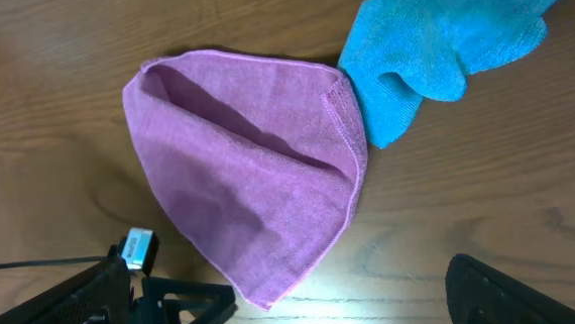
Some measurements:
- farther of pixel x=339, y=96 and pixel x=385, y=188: pixel x=385, y=188
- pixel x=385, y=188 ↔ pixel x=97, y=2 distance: 434 millimetres
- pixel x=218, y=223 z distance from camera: 376 millimetres
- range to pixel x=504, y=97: 289 millimetres
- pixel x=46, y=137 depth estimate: 459 millimetres
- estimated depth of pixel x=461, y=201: 302 millimetres
